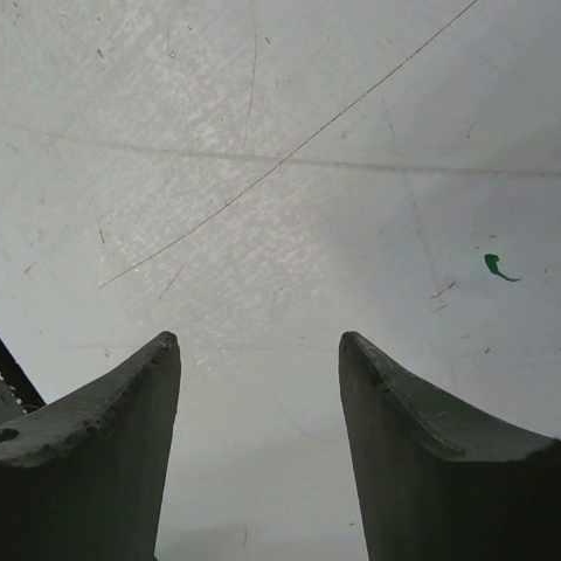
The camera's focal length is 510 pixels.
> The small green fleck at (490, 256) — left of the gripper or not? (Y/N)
N.
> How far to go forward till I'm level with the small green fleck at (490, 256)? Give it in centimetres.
About 2.6 centimetres.
